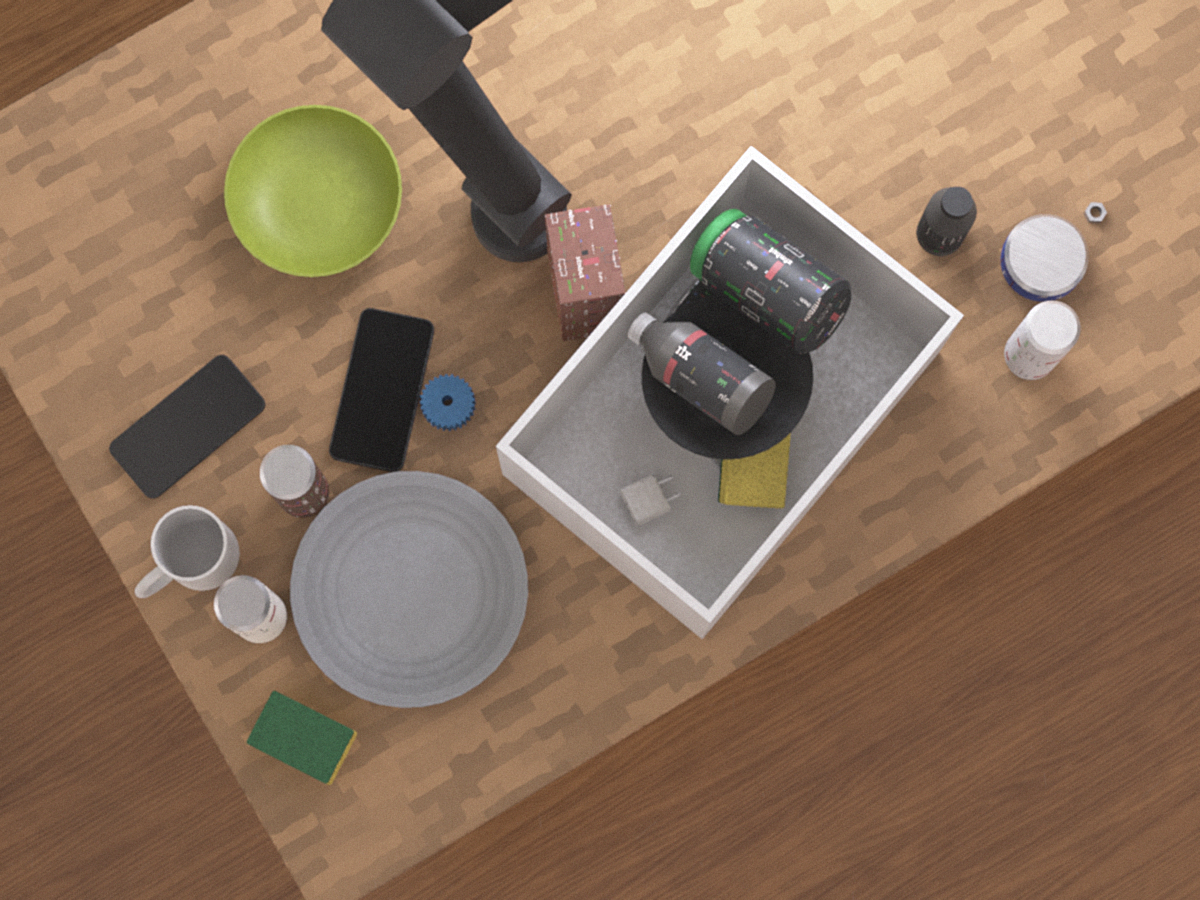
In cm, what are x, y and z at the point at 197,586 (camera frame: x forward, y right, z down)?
(243.1, -39.7, 13.5)

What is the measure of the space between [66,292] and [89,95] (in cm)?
21.0

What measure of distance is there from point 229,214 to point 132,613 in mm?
912

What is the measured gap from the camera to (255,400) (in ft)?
8.17

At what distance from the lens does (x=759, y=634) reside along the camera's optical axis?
2.46 metres

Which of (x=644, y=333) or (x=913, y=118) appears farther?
(x=913, y=118)

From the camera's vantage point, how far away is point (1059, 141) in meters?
2.54

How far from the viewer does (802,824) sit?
319.2 cm

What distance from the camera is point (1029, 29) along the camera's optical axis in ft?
8.41

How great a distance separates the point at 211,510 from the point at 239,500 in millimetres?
30

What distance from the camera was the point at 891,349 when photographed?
2.50 meters

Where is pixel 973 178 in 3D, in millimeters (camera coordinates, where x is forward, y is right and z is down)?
(2537, 384, -279)

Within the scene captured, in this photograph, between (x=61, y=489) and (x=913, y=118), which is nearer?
(x=913, y=118)

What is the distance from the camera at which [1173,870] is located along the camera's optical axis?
10.444 feet

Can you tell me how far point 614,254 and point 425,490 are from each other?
31.7cm

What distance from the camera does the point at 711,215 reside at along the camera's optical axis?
239.9cm

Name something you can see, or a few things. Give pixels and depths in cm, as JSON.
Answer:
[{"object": "nut", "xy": [1097, 207], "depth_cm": 252.6}, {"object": "plug", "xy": [647, 499], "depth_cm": 246.2}]
